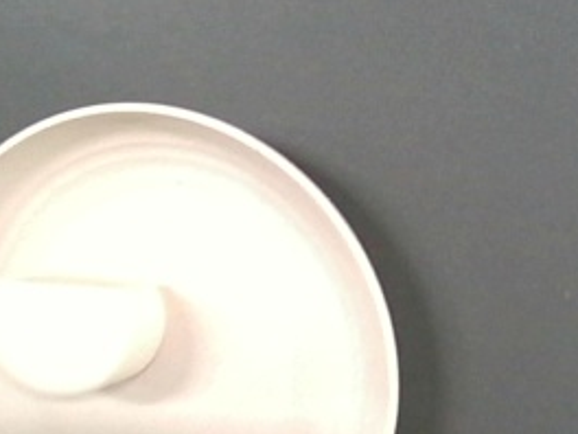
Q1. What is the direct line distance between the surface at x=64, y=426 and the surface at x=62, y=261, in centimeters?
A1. 6.7

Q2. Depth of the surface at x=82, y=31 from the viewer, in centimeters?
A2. 34.0

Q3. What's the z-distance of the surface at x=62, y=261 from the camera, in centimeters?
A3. 33.8

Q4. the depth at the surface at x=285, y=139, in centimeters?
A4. 32.1

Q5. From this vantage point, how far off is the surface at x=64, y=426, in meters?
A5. 0.343

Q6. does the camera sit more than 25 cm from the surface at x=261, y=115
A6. Yes.

